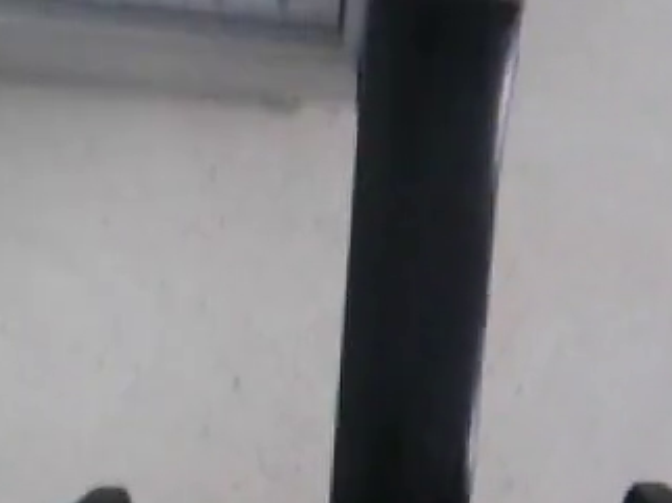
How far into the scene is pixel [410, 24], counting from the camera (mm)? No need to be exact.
Around 132 mm
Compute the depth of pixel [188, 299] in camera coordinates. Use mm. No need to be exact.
Around 207 mm
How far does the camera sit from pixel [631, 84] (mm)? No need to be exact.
Around 208 mm
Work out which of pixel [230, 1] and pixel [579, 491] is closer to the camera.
Pixel [230, 1]
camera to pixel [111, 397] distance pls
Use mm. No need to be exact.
Around 206 mm
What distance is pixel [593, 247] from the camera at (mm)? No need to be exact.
Around 206 mm
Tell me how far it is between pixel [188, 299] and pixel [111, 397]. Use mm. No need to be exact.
Around 25 mm
